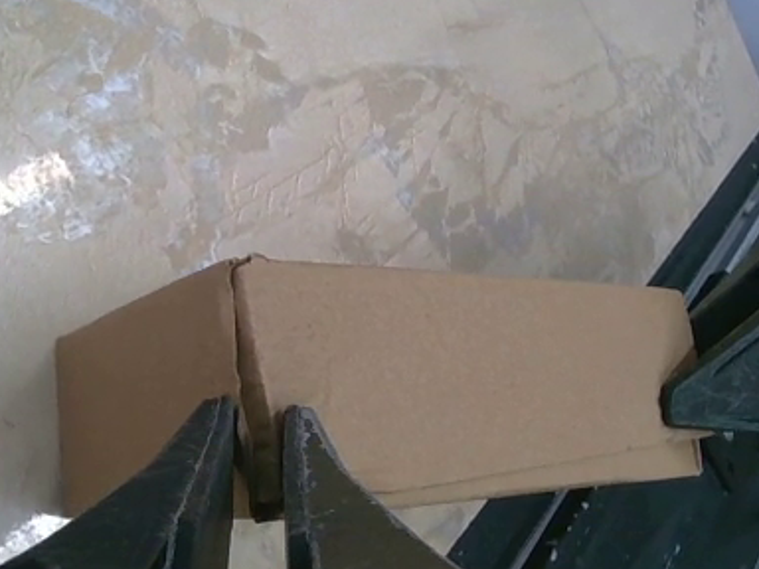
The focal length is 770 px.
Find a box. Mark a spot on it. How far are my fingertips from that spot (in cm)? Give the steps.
Where the fingertips would meet: pixel (258, 420), depth ≈ 14.8 cm
Box: pixel (457, 386), depth ≈ 18.4 cm
Forward = object depth − fingertip depth = 18.4 − 14.8 = 3.6 cm
Right of the fingertips ≈ 4.5 cm
Down from the fingertips ≈ -0.2 cm
Total distance = √(forward² + right² + down²) = √(3.6² + 4.5² + (-0.2)²) = 5.8 cm
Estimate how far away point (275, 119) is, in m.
0.288
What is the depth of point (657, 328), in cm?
24.7
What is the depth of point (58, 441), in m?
0.215
